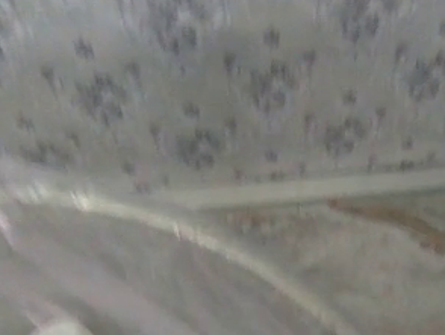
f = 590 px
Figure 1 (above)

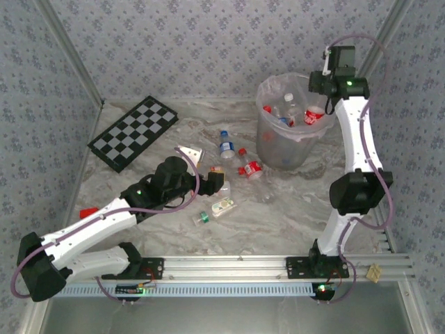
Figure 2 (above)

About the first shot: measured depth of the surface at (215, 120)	0.452m
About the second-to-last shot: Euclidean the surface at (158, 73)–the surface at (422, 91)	0.193m
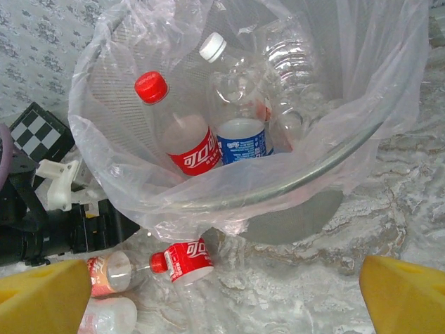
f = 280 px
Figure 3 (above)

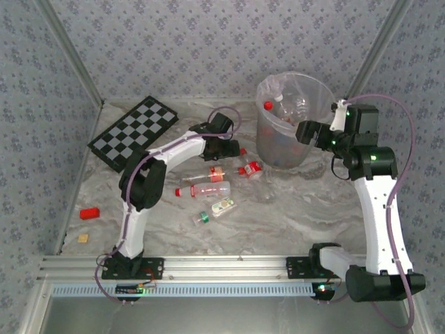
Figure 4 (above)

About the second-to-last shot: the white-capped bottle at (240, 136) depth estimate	0.298m
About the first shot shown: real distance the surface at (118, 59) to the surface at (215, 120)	0.087m
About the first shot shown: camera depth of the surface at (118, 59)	0.398m
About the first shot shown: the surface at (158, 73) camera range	0.409m
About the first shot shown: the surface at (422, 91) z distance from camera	0.435m
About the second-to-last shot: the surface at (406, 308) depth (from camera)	0.072m
